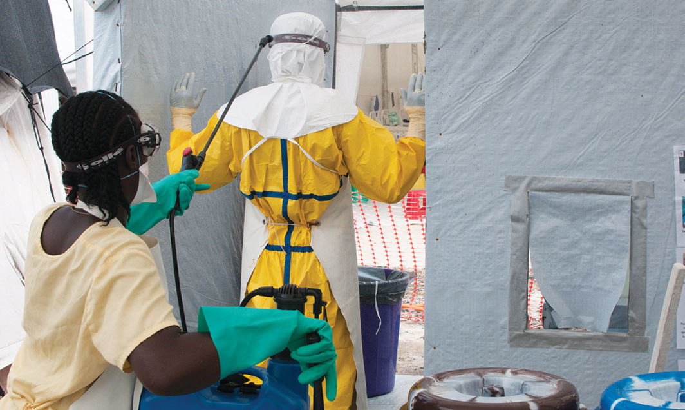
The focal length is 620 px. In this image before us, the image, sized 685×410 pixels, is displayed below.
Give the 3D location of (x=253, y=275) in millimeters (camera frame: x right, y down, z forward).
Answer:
(-380, 303, 2650)

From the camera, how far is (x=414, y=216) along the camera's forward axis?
1034cm

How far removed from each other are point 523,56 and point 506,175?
434 millimetres

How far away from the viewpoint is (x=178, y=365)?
3.66ft

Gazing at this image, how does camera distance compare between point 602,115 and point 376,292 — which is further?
point 376,292

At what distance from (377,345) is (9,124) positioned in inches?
87.3

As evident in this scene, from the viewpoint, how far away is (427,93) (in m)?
2.29

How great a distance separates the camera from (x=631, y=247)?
224 cm

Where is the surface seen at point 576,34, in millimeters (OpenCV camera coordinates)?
(842, -613, 2219)

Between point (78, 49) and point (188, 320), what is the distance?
1.45m

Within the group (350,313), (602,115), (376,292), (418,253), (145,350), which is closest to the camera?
(145,350)

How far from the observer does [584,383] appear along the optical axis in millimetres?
2262

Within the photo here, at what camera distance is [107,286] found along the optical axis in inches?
45.9

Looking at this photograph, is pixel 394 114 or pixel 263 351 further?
pixel 394 114

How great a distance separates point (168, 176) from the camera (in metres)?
2.00

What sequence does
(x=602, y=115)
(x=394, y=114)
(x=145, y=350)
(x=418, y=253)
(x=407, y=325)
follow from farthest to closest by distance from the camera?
(x=394, y=114) > (x=418, y=253) > (x=407, y=325) > (x=602, y=115) > (x=145, y=350)

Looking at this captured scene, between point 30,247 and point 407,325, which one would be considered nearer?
point 30,247

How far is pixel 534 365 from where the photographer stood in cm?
228

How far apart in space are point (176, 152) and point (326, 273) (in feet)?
2.62

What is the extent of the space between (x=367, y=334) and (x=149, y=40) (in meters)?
1.94

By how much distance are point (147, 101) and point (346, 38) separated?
6.96 ft

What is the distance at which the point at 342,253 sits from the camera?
8.63 feet

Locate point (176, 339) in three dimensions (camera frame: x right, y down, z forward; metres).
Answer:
(-0.31, 0.25, 1.14)
